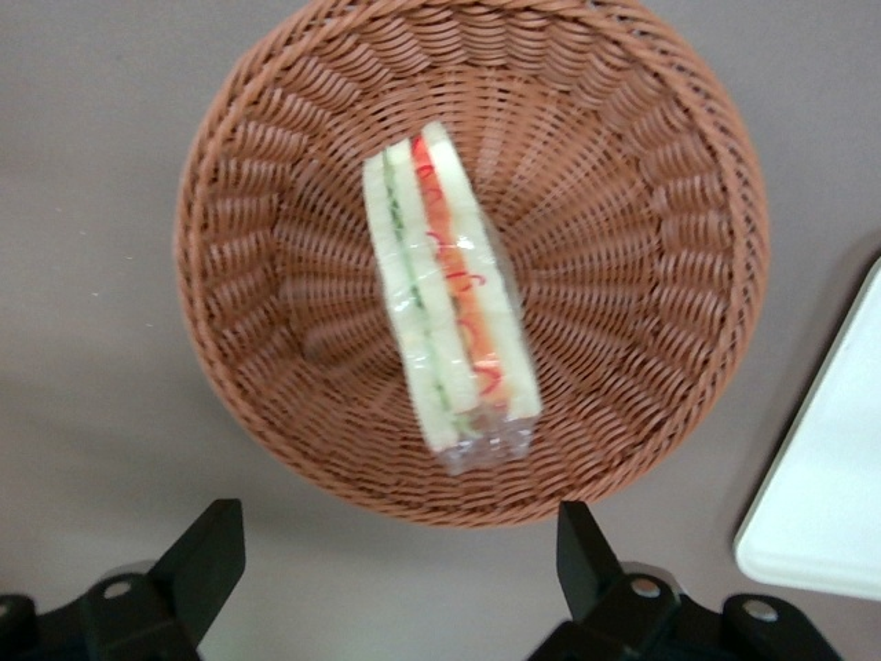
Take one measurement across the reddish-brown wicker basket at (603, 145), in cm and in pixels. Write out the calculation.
True size ≈ 28.5 cm
Opposite edges: (178, 263), (766, 263)
Size in pixels = 766 - 178 = 588 px
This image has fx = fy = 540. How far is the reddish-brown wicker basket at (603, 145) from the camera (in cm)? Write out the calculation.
Depth = focal length * true size / size in pixels = 540 * 28.5 / 588 = 26.2 cm
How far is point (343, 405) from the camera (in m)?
0.340
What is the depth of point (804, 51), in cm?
26.7
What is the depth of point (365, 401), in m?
0.341
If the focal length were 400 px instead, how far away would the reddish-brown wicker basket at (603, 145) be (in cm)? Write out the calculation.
Depth = focal length * true size / size in pixels = 400 * 28.5 / 588 = 19.4 cm
